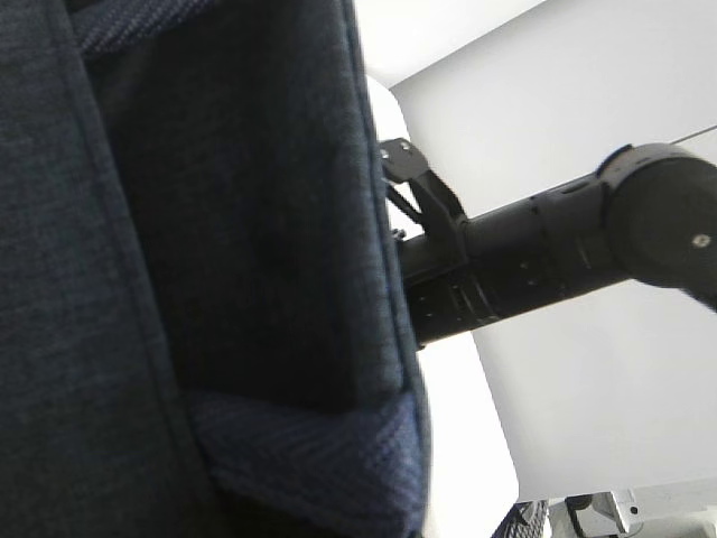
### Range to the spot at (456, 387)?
24.7 inches or so.

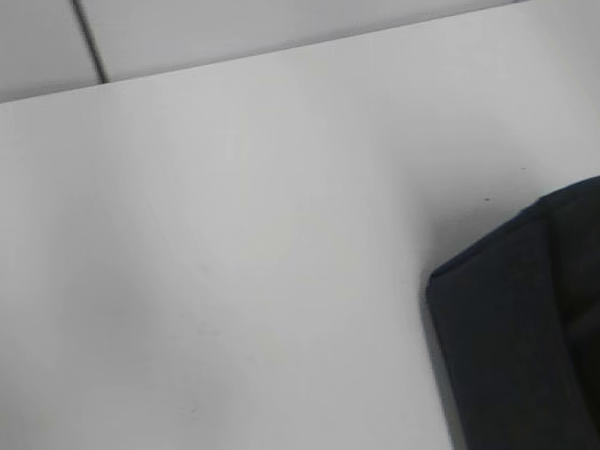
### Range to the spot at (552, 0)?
23.6 inches or so.

